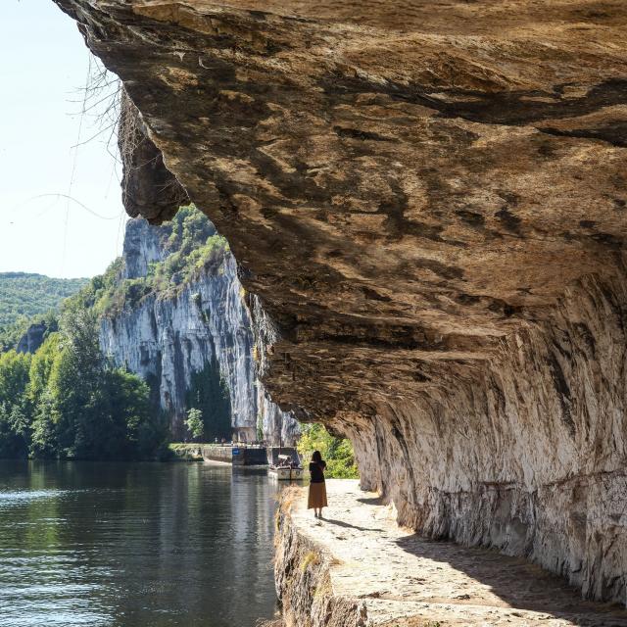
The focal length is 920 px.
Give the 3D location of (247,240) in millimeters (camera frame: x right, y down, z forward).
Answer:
(-549, -606, 7641)

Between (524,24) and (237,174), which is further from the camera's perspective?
(237,174)

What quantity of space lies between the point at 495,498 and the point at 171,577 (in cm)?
1527

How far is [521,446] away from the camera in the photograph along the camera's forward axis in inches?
419

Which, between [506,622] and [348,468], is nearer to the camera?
[506,622]

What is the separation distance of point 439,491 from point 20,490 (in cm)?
4701

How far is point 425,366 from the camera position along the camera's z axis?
11781 millimetres

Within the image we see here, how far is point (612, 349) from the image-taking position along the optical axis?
7785 mm

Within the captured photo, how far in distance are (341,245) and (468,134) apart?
225 cm

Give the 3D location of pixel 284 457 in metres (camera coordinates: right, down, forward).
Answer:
(-2.22, 11.01, 70.62)

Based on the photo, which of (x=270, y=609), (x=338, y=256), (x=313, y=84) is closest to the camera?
(x=313, y=84)

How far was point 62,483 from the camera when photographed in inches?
2502

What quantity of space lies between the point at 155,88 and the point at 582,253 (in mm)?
3941

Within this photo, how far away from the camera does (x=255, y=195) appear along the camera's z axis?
21.7 ft

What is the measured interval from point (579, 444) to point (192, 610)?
1443cm

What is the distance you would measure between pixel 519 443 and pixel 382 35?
7.18 metres

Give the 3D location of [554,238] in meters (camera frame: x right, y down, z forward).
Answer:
(1.90, -0.59, 7.25)

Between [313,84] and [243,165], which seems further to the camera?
[243,165]

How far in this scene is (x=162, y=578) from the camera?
25.1 m

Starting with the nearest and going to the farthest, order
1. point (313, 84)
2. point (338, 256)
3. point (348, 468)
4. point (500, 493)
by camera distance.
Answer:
point (313, 84)
point (338, 256)
point (500, 493)
point (348, 468)

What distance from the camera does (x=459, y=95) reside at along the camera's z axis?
5055 mm

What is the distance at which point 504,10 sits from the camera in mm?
3963

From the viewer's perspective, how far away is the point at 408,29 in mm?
4328
